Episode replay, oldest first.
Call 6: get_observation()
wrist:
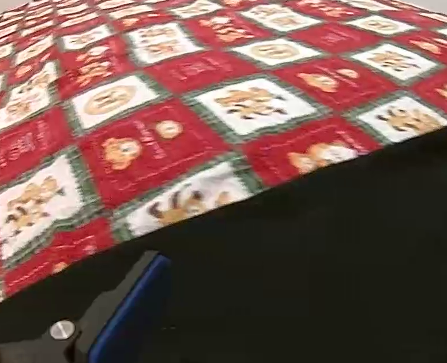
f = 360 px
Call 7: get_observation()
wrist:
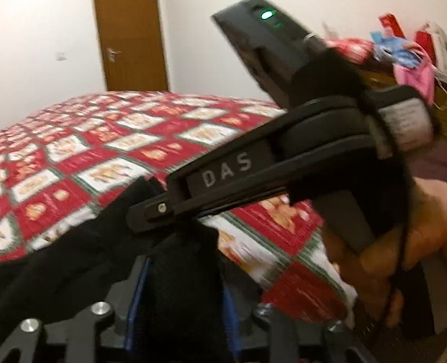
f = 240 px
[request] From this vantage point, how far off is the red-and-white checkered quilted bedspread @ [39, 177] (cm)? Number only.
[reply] 31.4
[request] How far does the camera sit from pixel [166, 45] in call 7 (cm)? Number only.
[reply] 268.0
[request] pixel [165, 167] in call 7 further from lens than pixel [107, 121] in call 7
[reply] no
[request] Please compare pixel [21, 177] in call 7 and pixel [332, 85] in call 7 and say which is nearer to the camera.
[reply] pixel [332, 85] in call 7
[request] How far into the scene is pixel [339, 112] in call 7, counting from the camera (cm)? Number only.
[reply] 7.1
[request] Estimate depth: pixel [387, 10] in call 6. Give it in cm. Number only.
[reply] 52.1
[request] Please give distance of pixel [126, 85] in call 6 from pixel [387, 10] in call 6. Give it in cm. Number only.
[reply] 46.6
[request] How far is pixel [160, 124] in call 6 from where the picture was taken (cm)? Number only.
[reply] 27.7
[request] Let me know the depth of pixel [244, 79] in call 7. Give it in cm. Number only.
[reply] 221.9
